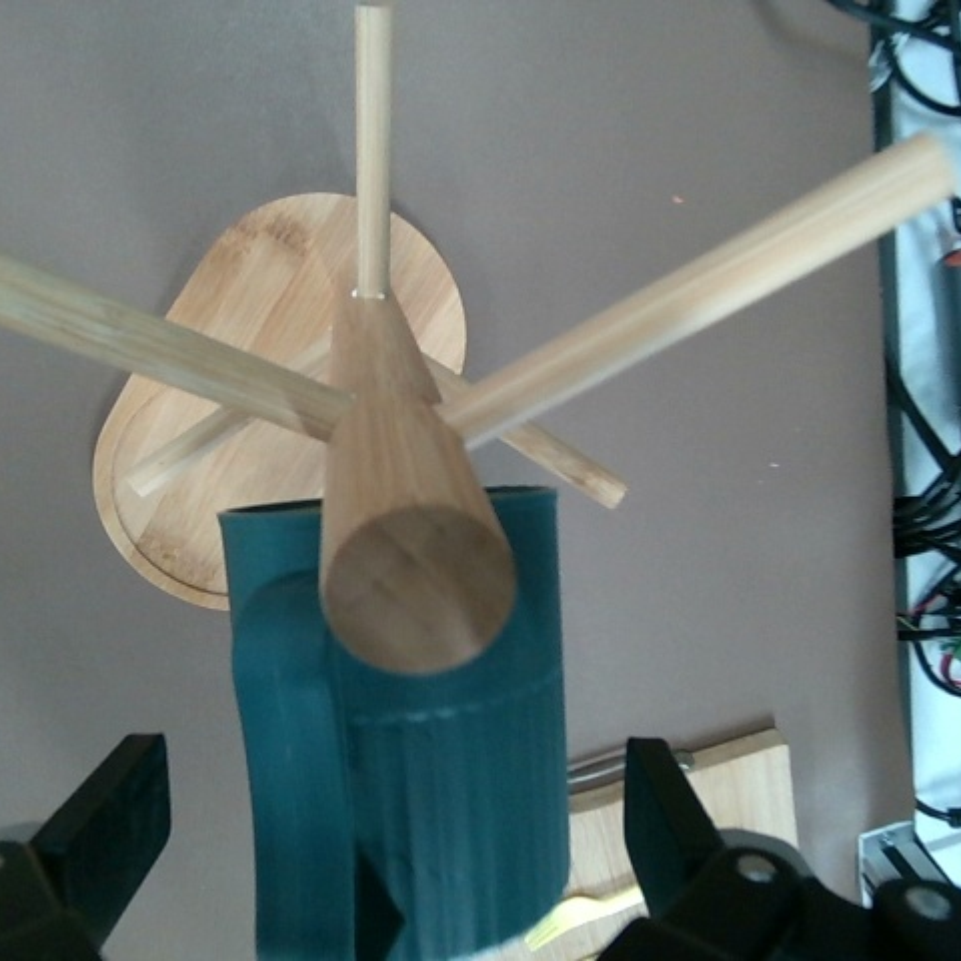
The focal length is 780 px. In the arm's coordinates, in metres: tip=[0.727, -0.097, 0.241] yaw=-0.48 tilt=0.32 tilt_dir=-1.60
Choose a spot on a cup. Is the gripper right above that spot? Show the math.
Cup: at (393, 801)
Spot straight below the gripper: (396, 782)
Gap right in the image ≈ -0.002 m
Gap up in the image ≈ 0.016 m (as if seen from straight overhead; perspective puts the point's pixel below the landing spot)
Image right, in the arm's axes = (cos(yaw), sin(yaw)) = (cos(-0.48), sin(-0.48)) = (0.887, -0.462)
Image up, in the arm's axes = (-sin(yaw), cos(yaw)) = (0.462, 0.887)
Move = gap right × image right + gap up × image up = -0.002 × (0.887, -0.462) + 0.016 × (0.462, 0.887) = (0.006, 0.015) m
Target = tip + move = (0.727, -0.097) + (0.006, 0.015) = (0.733, -0.082) m
Length of the move = √(0.006² + 0.015²) = 0.016 m
Lined up (within 0.02 m)? 0.016 < 0.02, so yes
